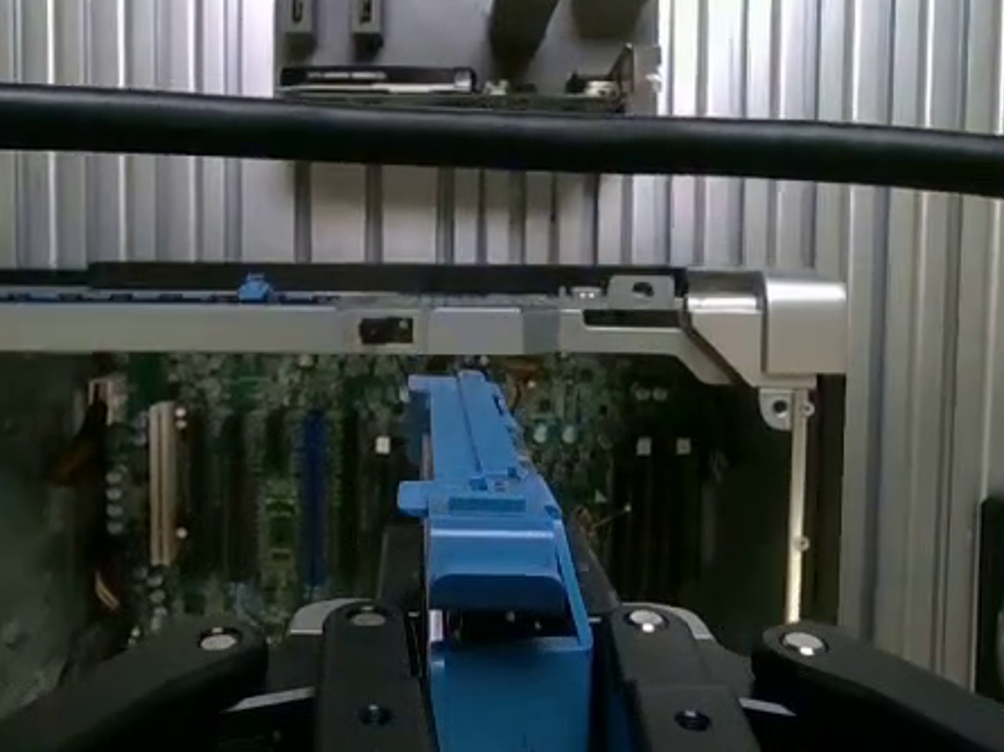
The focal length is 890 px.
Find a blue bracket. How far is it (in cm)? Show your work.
Location: (511, 694)
Opposite edges: (428, 595), (575, 571)
Size in the image = sqrt((575 - 428)^2 + (595 - 571)^2) = 149 px
Actual size: about 2.0 cm
Distance = focal length * actual size / size in the image = 890 * 2.0 / 149 = 11.9 cm
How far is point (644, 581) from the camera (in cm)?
48.0
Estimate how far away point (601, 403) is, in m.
0.479
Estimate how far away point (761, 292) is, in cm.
32.7
